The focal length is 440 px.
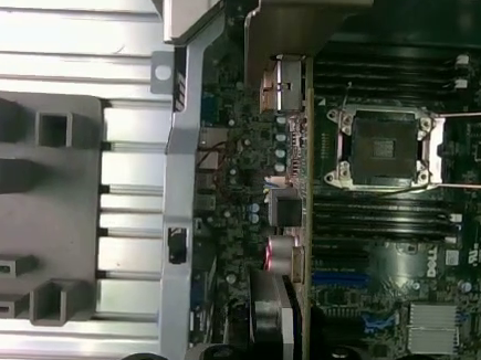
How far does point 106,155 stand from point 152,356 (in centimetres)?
32.9

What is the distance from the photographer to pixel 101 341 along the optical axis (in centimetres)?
40.7

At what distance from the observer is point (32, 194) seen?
0.401 meters

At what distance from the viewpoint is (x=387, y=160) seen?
1.242 feet

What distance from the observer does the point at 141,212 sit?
40.6 cm

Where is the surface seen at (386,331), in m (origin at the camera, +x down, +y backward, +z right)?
(0.137, -0.383, 0.131)

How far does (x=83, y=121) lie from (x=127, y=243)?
11.7 centimetres

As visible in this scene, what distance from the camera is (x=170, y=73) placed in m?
0.249

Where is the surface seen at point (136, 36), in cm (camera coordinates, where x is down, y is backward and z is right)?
(-13.2, -40.3, -9.5)

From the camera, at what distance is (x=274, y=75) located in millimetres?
131

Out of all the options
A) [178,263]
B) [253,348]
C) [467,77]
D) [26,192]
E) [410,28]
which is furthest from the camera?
[26,192]

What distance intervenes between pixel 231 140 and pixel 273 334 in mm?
277

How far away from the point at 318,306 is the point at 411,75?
219 millimetres

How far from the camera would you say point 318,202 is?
0.381 metres

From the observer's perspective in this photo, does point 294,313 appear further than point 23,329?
No

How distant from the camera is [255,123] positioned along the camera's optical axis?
1.254 feet

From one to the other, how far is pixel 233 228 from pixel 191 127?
156 millimetres

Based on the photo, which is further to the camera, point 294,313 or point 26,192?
point 26,192

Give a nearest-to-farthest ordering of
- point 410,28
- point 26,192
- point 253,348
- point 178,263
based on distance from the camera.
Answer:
point 253,348, point 178,263, point 410,28, point 26,192

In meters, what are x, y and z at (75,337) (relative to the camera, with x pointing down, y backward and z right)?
(0.148, -0.407, -0.154)

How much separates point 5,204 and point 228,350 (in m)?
0.360

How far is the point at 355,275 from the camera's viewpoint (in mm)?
381

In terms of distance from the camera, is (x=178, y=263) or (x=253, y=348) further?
(x=178, y=263)
